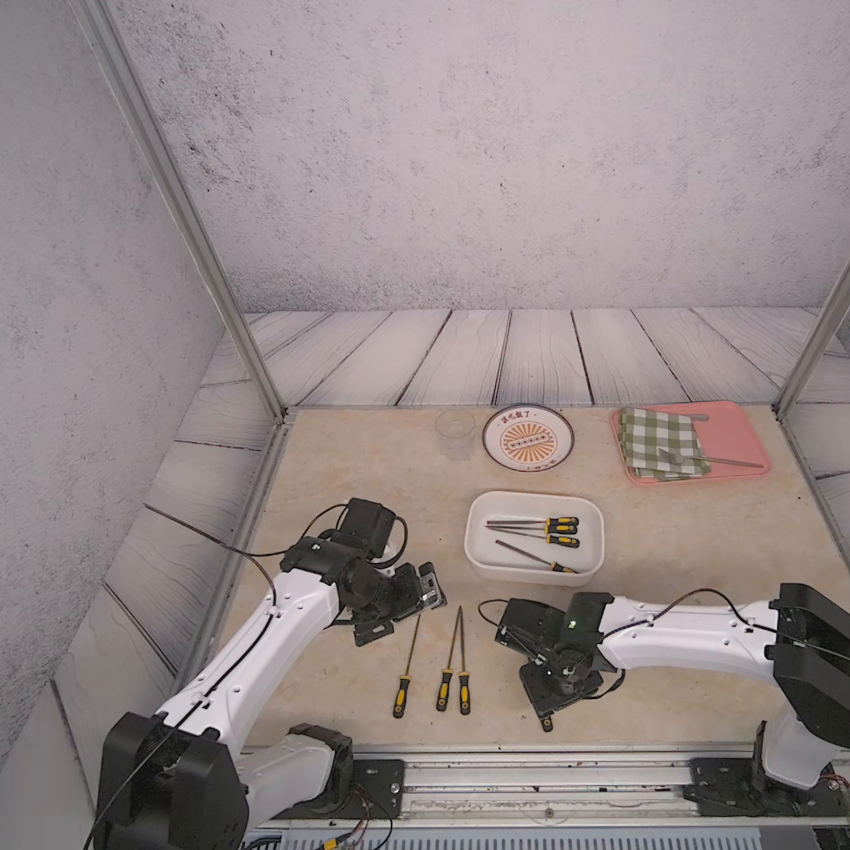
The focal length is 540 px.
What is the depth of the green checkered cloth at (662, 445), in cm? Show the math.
Endpoints: (620, 445), (703, 445)
Physical span ≈ 17.6 cm
Apparent span = 703 − 620 = 83 px
Depth = focal length × physical span / apparent span = 540 × 17.6 / 83 = 114.5 cm
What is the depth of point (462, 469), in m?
1.126
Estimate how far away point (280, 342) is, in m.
1.139
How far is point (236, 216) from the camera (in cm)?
93.3
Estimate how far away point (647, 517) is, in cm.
104.8
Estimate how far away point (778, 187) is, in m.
0.899
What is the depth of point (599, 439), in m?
1.176
